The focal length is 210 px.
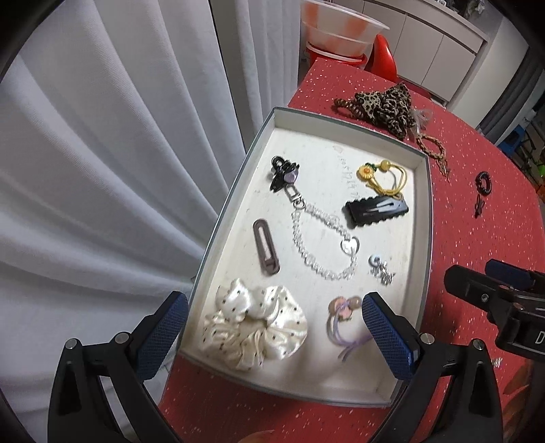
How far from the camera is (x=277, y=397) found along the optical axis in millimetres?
167

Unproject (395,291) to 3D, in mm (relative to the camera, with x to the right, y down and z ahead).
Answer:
(129, 61, 191)

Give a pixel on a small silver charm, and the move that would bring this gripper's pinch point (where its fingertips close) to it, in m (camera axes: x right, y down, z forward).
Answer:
(382,268), offset (0.113, 0.001, 0.068)

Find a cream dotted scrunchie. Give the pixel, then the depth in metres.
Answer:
[254, 329], 0.173 metres

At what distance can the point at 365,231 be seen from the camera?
0.21 m

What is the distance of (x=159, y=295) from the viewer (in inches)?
17.44

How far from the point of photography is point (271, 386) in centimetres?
15.2

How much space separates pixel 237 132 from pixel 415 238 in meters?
0.46

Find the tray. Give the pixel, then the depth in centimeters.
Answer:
(424, 239), 19.0 centimeters

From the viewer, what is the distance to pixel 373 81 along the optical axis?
0.31 metres

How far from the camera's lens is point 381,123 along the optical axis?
0.26m

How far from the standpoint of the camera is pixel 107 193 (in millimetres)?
201

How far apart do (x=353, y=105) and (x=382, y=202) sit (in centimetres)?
15.6

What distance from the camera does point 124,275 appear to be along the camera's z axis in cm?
30.2

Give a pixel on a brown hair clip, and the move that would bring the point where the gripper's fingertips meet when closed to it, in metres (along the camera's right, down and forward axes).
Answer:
[266, 246], offset (-0.007, -0.022, 0.080)

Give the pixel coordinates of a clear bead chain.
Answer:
(324, 239)

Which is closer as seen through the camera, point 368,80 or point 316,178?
point 316,178

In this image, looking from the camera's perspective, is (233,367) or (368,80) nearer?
(233,367)

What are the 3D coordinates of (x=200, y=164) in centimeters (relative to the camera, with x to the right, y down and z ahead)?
(-15.3, -14.3, 40.7)

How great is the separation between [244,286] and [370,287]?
0.12 metres

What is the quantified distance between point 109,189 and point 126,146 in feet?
0.22

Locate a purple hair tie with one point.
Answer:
(344,317)

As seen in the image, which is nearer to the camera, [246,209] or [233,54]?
[246,209]
